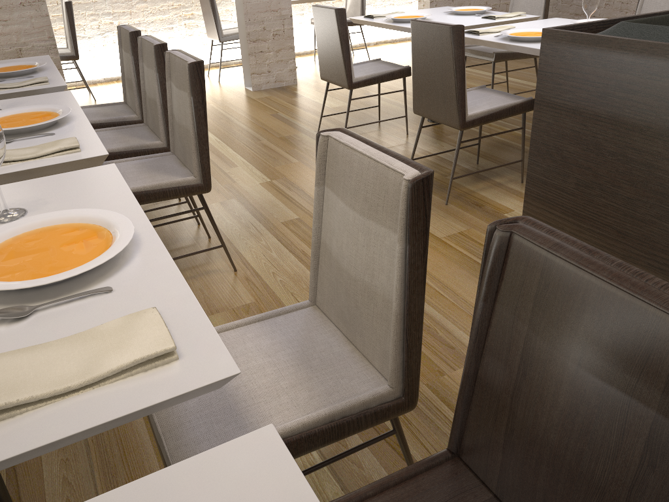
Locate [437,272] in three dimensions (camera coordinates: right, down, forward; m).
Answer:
(0.44, 0.20, 2.46)

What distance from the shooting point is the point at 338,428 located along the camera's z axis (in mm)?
1112

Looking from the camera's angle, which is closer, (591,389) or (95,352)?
(591,389)

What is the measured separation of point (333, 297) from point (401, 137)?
2.93 metres

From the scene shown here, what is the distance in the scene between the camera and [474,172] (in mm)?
3093

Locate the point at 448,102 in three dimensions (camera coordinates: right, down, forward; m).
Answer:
(0.57, -0.62, 2.91)

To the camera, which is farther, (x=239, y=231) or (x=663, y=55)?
(x=239, y=231)

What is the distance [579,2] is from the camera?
686 centimetres

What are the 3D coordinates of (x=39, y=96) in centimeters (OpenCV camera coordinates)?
(-122, -54, 240)

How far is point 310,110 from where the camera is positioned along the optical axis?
493 cm

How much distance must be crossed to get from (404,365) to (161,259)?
515 millimetres

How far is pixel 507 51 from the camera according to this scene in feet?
14.3

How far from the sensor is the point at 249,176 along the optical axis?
3.59 metres

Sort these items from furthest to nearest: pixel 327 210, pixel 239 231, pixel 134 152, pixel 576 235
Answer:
pixel 239 231 > pixel 134 152 > pixel 576 235 > pixel 327 210

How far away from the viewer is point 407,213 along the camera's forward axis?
40.3 inches

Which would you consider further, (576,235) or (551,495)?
(576,235)

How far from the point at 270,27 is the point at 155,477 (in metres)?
5.36

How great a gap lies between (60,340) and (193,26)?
636 cm

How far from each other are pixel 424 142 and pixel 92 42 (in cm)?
411

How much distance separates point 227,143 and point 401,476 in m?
3.51

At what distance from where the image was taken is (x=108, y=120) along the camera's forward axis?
3141 millimetres

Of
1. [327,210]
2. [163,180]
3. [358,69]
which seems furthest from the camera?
[358,69]

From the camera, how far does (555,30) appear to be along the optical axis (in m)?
1.93
